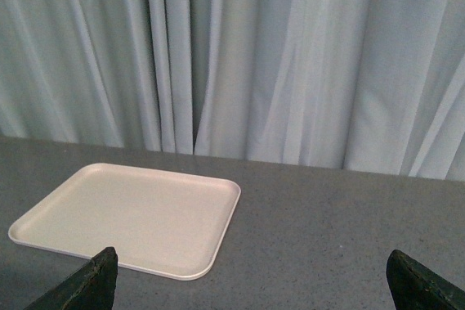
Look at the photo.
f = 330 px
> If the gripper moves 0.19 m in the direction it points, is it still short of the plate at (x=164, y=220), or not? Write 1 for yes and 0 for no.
1
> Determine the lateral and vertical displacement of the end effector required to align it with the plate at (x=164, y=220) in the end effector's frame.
left by 0.102 m, down by 0.223 m
